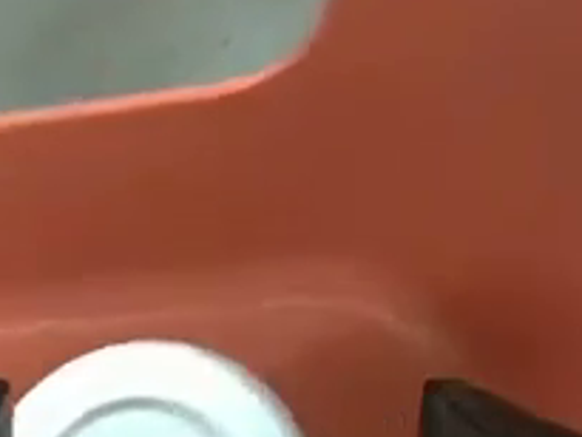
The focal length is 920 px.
which nearer the coral bin at (501, 75) or the spot at (231, 7): coral bin at (501, 75)
the coral bin at (501, 75) / the spot at (4, 15) distance (millimetres): 1250
depth of the spot at (390, 273) (millimetres): 227
the spot at (163, 429) distance to camera (millimetres): 121
farthest of the spot at (427, 140) and the spot at (4, 15): spot at (4, 15)
the spot at (75, 46) depth (millimetres): 1271
